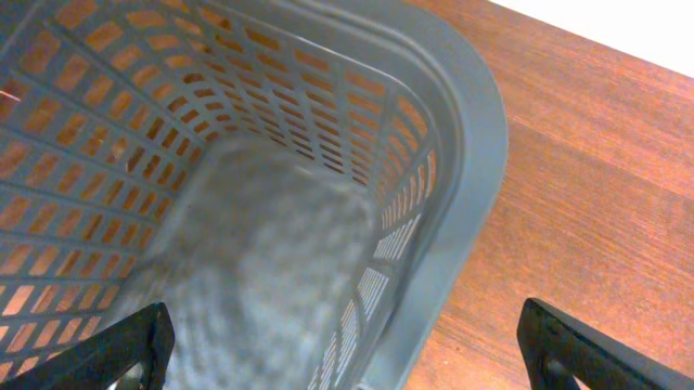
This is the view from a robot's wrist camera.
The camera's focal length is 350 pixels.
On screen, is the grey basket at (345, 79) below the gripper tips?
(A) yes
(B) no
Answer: B
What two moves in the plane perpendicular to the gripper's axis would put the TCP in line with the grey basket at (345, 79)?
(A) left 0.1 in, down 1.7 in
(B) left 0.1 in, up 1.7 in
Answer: B
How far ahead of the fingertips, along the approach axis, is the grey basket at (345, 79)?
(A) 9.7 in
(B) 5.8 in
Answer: B
